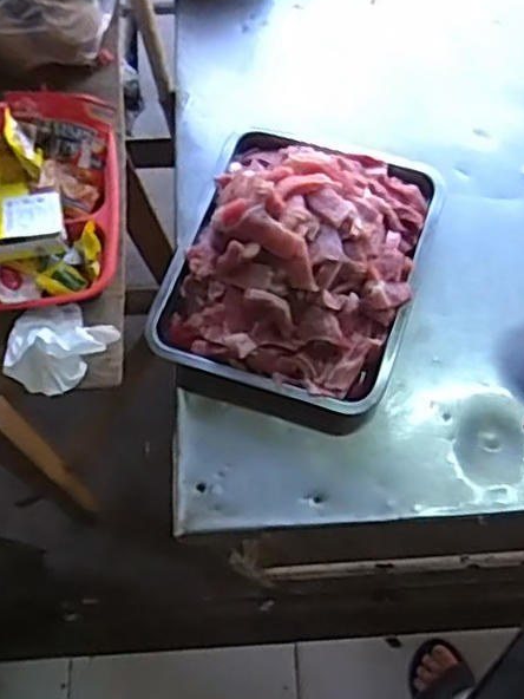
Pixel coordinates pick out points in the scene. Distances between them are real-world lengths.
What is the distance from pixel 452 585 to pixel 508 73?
86.9cm

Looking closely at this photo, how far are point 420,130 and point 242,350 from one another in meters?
0.375

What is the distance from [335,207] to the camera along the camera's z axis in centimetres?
74.1

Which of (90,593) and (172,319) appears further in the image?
(90,593)

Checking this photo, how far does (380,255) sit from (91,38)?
353mm

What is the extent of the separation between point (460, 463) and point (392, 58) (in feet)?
1.737

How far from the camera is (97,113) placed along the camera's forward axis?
719 millimetres

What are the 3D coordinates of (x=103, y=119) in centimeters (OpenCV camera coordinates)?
(-14.4, -20.9, 70.8)

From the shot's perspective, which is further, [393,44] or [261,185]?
[393,44]

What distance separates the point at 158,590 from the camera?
1.403m

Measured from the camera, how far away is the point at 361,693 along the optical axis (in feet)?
4.165

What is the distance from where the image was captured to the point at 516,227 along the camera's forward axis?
0.855 m

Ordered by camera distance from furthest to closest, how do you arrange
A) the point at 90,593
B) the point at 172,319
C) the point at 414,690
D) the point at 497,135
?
1. the point at 90,593
2. the point at 414,690
3. the point at 497,135
4. the point at 172,319

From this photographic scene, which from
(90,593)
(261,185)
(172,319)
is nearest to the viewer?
(261,185)

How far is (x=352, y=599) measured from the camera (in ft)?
4.500

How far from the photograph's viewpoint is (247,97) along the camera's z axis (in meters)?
0.965

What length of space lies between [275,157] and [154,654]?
2.933 ft

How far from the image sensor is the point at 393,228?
808 mm

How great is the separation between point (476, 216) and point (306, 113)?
25.3 centimetres

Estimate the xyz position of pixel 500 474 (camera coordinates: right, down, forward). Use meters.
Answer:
(0.242, 0.126, 0.752)

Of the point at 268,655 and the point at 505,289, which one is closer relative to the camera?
the point at 505,289

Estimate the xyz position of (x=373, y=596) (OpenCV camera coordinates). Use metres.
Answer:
(0.206, 0.453, 1.377)

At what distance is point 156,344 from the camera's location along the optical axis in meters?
0.783
